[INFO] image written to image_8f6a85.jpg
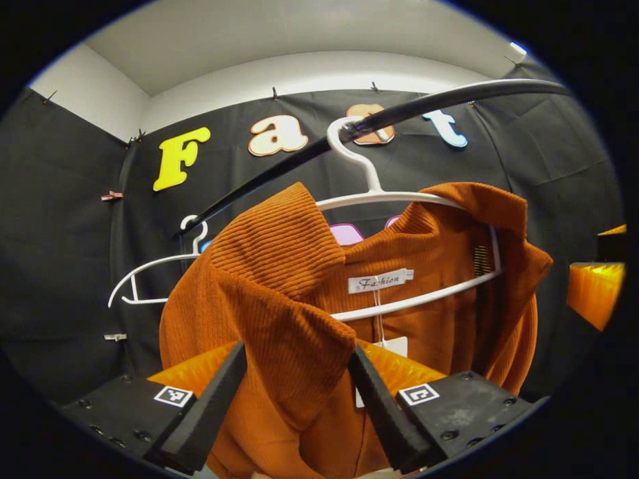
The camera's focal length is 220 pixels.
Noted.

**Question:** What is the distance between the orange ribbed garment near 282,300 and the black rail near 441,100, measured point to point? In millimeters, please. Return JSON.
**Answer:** {"result_mm": 215}

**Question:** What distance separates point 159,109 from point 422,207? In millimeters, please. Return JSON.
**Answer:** {"result_mm": 2098}

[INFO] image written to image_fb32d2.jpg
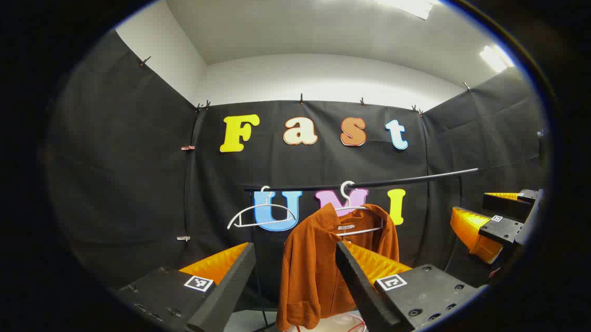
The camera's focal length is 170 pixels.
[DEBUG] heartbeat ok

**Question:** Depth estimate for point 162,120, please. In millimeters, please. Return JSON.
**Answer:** {"result_mm": 778}

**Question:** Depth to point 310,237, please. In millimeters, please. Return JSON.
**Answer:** {"result_mm": 447}

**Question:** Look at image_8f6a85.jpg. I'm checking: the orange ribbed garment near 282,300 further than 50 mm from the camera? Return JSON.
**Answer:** {"result": true}

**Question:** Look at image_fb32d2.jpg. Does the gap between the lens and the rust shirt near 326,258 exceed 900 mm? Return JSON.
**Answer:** {"result": false}

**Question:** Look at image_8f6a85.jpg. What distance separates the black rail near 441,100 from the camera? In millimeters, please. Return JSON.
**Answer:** {"result_mm": 128}

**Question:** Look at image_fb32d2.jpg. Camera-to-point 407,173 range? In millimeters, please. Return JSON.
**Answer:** {"result_mm": 1065}

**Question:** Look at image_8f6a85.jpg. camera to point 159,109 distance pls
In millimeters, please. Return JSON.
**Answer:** {"result_mm": 1158}

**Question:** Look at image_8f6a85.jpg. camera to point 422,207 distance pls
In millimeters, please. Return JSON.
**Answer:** {"result_mm": 184}

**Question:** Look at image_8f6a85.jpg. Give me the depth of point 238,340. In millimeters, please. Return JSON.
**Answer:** {"result_mm": 116}

